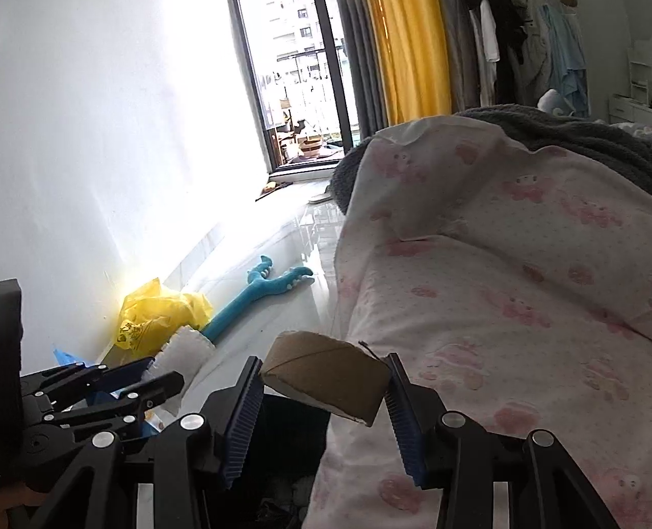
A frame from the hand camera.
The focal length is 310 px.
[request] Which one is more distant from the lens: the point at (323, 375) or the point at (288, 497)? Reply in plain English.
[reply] The point at (288, 497).
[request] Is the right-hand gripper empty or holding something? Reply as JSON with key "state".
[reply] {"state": "holding something"}
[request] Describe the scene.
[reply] A bright bedroom has a bed with pink-patterned white bedding, hanging clothes and a tall window with grey and yellow curtains. Black gripper parts fill the lower edge, with a brown cardboard piece between two jaws. A yellow plastic bag and a teal claw-ended object are near the white wall.
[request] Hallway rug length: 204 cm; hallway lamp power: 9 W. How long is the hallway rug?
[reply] 204 cm
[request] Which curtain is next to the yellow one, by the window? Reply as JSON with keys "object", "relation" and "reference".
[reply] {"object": "grey curtain", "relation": "next to", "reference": "yellow curtain"}
